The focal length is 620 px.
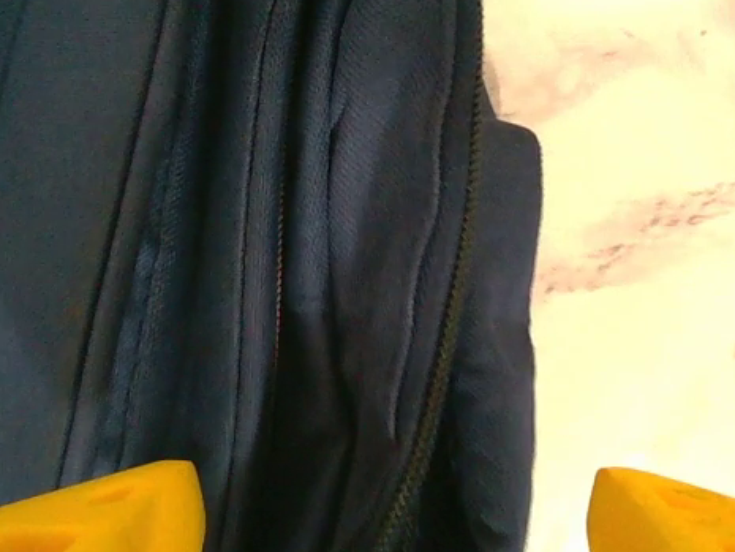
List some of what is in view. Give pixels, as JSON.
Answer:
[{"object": "zip", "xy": [430, 404]}]

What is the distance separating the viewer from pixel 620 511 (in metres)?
0.080

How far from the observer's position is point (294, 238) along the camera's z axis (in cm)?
12.1

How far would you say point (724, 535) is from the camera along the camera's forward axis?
67 mm

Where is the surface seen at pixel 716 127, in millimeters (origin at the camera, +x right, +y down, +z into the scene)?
(114, -49, 199)

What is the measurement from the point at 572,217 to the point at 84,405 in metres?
0.146

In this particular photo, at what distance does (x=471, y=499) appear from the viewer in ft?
0.363

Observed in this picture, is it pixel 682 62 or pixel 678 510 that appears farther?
pixel 682 62

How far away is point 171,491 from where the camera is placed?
83 mm

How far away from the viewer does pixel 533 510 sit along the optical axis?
169 mm

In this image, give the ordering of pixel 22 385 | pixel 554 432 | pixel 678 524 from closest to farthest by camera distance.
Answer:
pixel 678 524 → pixel 22 385 → pixel 554 432

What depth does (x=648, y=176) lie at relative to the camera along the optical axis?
194 mm

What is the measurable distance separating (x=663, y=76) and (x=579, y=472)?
0.131m

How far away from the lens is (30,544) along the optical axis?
0.234 feet

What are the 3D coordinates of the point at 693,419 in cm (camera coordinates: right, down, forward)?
(9.7, 4.3, 17.7)

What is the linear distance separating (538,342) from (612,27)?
4.30 inches

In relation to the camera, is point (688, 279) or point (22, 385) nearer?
point (22, 385)

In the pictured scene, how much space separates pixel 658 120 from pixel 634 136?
0.034 feet
